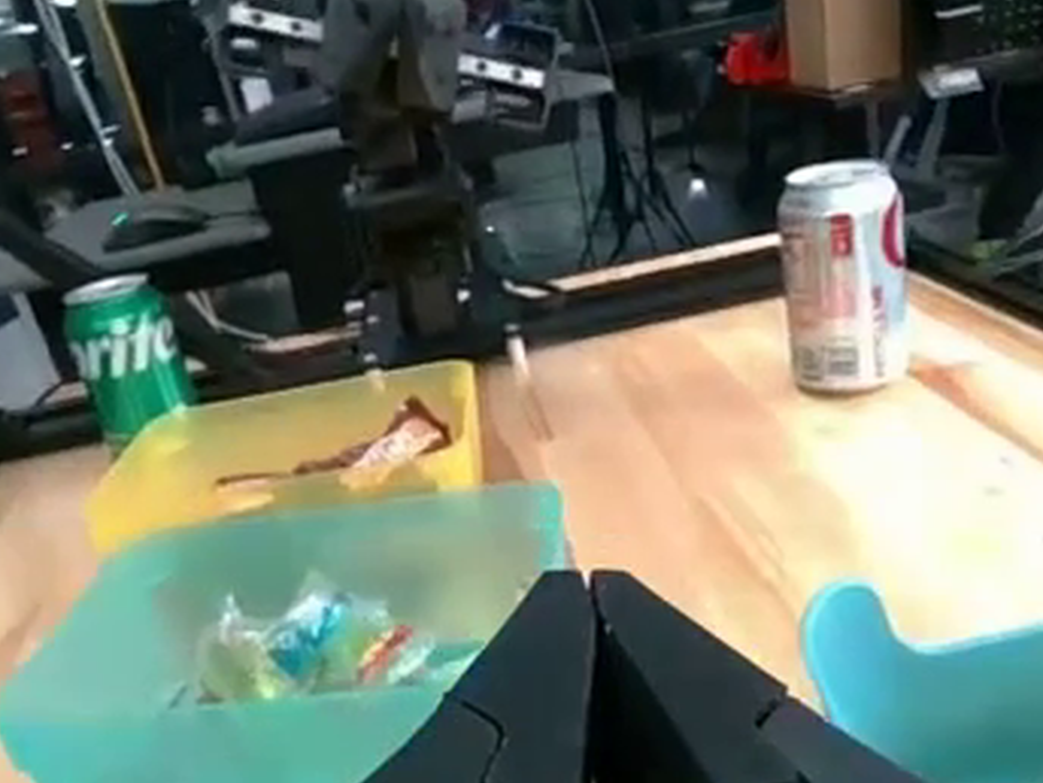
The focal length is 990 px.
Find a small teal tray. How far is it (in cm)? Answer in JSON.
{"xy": [965, 711], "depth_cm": 28.4}
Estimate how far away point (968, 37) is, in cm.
214.1
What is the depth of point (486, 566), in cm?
39.7
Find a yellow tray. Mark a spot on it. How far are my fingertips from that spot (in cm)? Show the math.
Where the fingertips would meet: at (599, 611), depth ≈ 10.9 cm
Yellow tray: at (265, 432), depth ≈ 55.1 cm
Forward = object depth − fingertip depth = 55.1 − 10.9 = 44.2 cm
Right of the fingertips ≈ -14.4 cm
Down from the fingertips ≈ -2.5 cm
Total distance = √(forward² + right² + down²) = √(44.2² + (-14.4)² + (-2.5)²) = 46.6 cm
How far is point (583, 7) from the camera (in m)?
3.421
